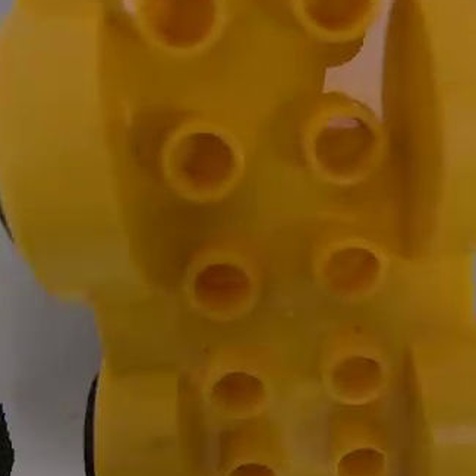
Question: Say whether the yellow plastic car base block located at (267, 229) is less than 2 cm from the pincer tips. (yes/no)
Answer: No.

